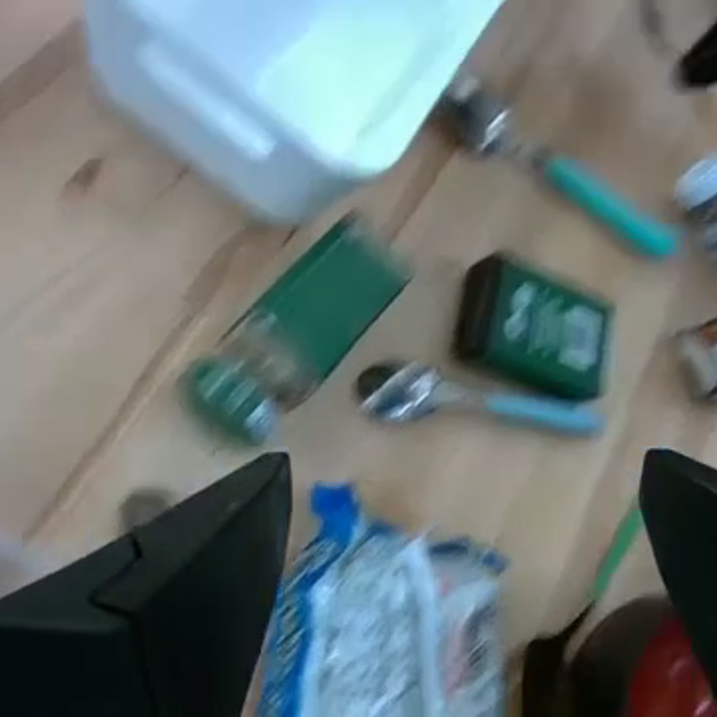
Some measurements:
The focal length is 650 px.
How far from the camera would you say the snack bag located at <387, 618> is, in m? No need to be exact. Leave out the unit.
0.25
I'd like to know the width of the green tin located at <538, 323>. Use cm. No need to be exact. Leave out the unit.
6
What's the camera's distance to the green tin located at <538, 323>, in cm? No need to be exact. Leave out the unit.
34
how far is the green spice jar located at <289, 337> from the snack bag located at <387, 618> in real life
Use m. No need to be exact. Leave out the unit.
0.12
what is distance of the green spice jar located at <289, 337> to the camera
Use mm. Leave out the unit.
259
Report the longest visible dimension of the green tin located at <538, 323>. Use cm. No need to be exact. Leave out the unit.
9
